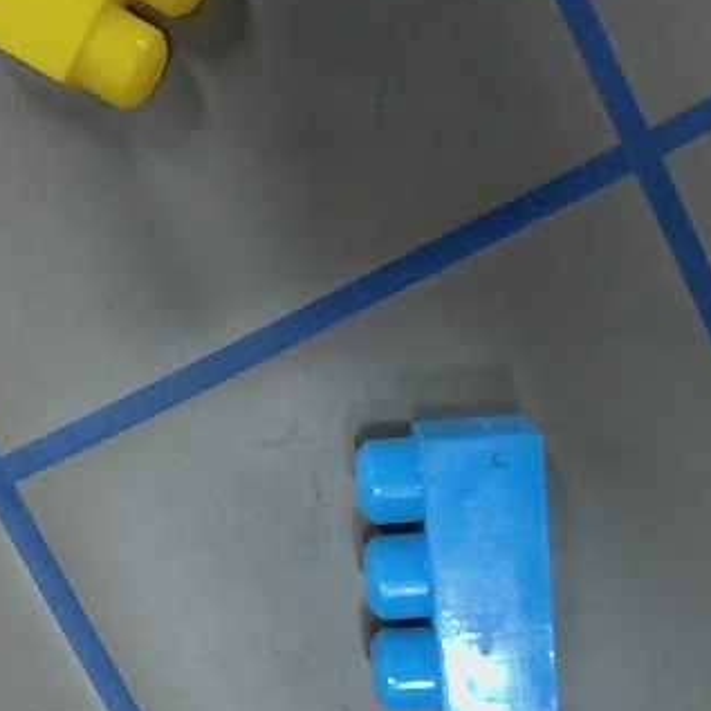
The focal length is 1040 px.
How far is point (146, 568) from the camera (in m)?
0.354
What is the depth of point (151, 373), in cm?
34.5
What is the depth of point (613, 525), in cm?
35.6
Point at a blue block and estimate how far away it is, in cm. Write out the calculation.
Pixel: (465, 588)
Opposite edges: (365, 583), (548, 569)
Span in the image = sqrt((548 - 365)^2 + (583 - 569)^2) = 184 px
Real span: about 5.8 cm
Distance from the camera = focal length * real span / span in the image = 1040 * 5.8 / 184 = 32.8 cm
